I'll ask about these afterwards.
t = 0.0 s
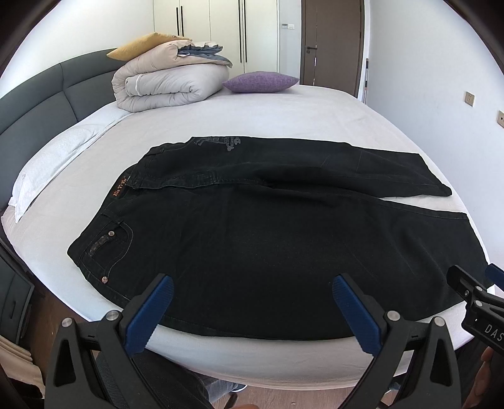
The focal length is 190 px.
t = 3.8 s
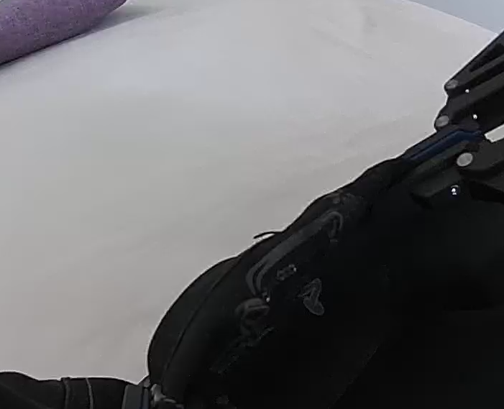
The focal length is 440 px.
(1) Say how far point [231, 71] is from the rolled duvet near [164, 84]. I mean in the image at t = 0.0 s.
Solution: 165.0cm
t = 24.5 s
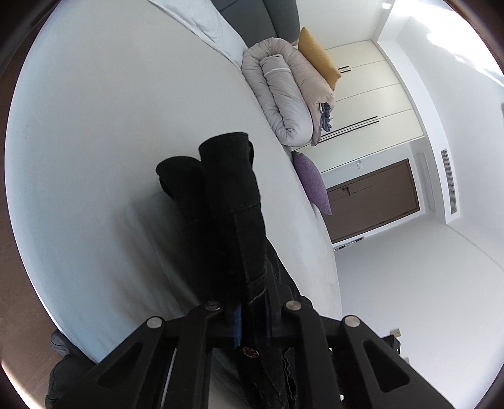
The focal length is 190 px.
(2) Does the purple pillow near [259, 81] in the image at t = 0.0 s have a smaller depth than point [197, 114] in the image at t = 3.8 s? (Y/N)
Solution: N
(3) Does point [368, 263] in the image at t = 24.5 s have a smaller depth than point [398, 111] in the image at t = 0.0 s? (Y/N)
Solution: N
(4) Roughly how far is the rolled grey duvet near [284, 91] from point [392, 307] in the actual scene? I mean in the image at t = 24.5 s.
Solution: 209.9cm
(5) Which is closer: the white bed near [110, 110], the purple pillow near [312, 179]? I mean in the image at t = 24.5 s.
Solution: The white bed
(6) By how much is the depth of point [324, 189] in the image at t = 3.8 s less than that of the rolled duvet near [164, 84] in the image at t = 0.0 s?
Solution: 42.9cm
